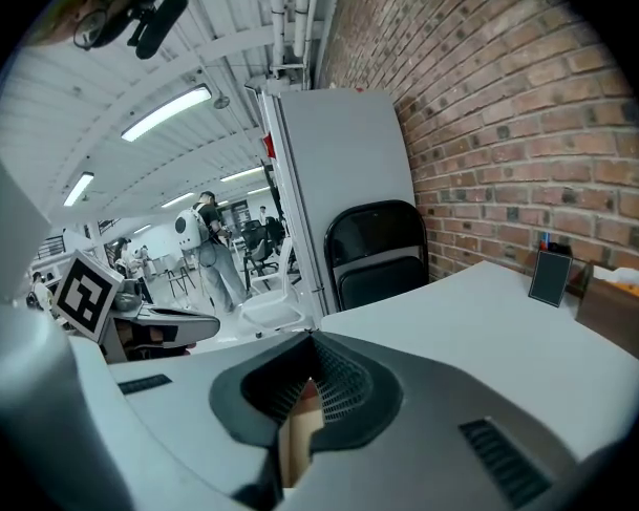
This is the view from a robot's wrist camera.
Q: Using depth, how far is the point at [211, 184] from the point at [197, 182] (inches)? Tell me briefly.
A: The Euclidean distance from the point at [211, 184] to the point at [197, 182] measures 16.7 inches.
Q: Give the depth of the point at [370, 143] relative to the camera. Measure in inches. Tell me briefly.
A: The distance between the lens and the point at [370, 143] is 21.7 inches.
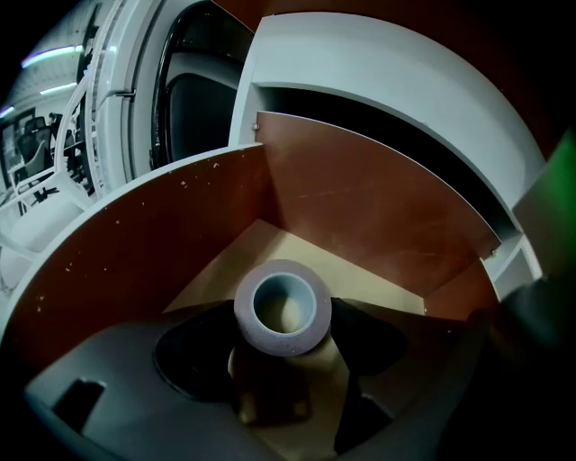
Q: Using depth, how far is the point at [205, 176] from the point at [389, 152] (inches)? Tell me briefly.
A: The Euclidean distance from the point at [205, 176] to the point at [389, 152] measures 5.5 inches.
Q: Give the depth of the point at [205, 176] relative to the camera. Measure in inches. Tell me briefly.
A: The distance between the lens and the point at [205, 176] is 3.3 inches.
